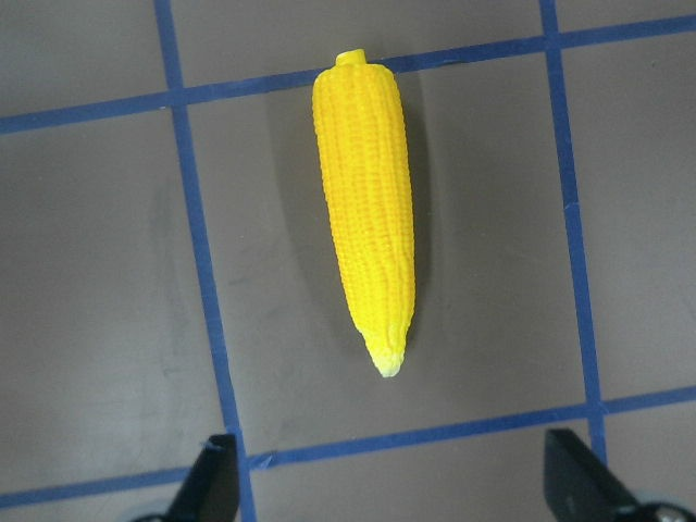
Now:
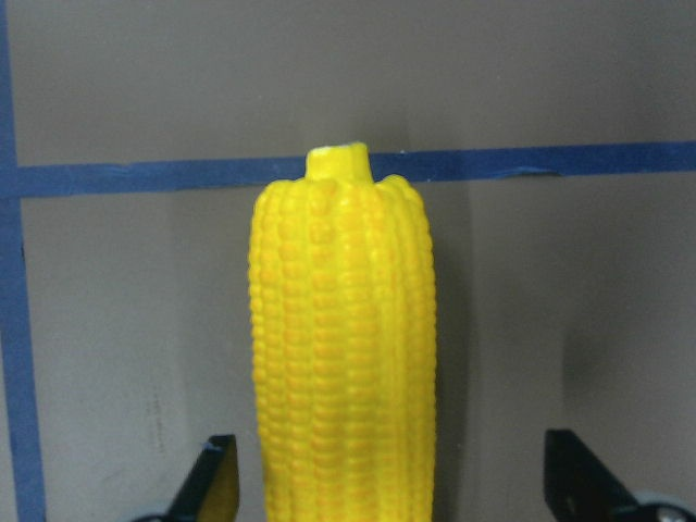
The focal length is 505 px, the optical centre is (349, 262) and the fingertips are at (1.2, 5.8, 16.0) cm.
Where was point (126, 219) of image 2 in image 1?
[243, 110]
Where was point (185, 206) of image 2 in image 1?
[273, 101]
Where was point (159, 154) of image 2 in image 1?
[257, 73]
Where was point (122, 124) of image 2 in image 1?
[236, 59]
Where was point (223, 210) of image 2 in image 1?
[293, 100]
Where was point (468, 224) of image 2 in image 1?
[420, 94]
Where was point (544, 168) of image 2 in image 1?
[457, 58]
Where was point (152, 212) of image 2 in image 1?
[256, 106]
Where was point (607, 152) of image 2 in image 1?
[489, 47]
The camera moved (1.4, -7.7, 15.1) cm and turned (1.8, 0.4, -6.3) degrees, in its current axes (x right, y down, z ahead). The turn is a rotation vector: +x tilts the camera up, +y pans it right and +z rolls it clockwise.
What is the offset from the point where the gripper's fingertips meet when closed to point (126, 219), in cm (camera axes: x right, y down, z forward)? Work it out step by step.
Same point in image 1: (243, 110)
Lens distortion: small
Without the rotation = (243, 110) rotated by (-1.8, -0.4, 6.3) degrees = (257, 116)
Parallax in x = 257 − 126 = 131 px
Pixels from centre = 257 − 349 = -92 px
Depth = (focal length × move right − pixels from centre × move ahead) / parallax = (505 × 1.4 − (-92) × 15.1) / 131 = (707 − (-1389.2)) / 131 = 2096.2 / 131 = 16.0 cm
Right of the camera = (x − centre x) × depth / focal length = (126 − 349) × 16.0 / 505 = -7.1 cm
Down from the camera = (y − centre y) × depth / focal length = (219 − 262) × 16.0 / 505 = -1.4 cm
Offset = (right, down, depth) − fingertips = (-7.1, -1.4, 16.0) − (1.2, 5.8, 16.0) = (-8.3, -7.2, 0.0) cm
Between the fingers? no
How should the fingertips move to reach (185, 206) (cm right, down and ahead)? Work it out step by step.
Same point in image 1: (273, 101)
Lens distortion: small
Without the rotation = (273, 101) rotated by (-1.8, -0.4, 6.3) degrees = (287, 111)
Parallax in x = 287 − 185 = 102 px
Pixels from centre = 287 − 349 = -62 px
Depth = (focal length × move right − pixels from centre × move ahead) / parallax = (505 × 1.4 − (-62) × 15.1) / 102 = (707 − (-936.2)) / 102 = 1643.2 / 102 = 16.1 cm
Right of the camera = (x − centre x) × depth / focal length = (185 − 349) × 16.1 / 505 = -5.2 cm
Down from the camera = (y − centre y) × depth / focal length = (206 − 262) × 16.1 / 505 = -1.8 cm
Offset = (right, down, depth) − fingertips = (-5.2, -1.8, 16.1) − (1.2, 5.8, 16.0) = (-6.4, -7.6, 0.1) cm
Between the fingers? no
